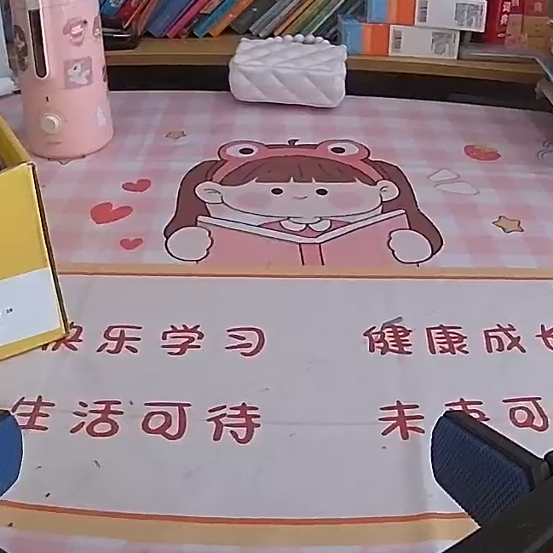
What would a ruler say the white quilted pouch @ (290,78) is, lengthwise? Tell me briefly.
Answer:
Around 12.1 cm long.
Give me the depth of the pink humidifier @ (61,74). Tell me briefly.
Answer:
It's roughly 53.0 cm from the lens.
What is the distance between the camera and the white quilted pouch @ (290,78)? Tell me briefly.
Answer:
Close to 63.7 cm.
